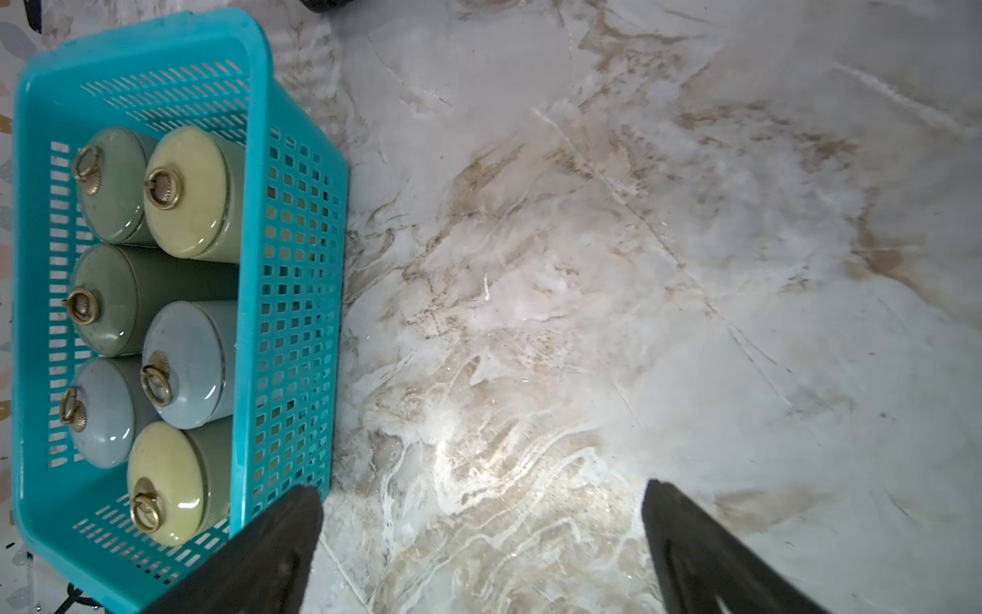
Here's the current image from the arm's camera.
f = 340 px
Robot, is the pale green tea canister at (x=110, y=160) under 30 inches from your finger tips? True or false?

true

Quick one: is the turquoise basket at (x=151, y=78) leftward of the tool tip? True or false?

true

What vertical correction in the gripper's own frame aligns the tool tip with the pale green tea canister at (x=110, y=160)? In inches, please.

You'd move 2.5 inches up.

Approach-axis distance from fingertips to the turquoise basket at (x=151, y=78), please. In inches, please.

Looks like 7.5 inches.

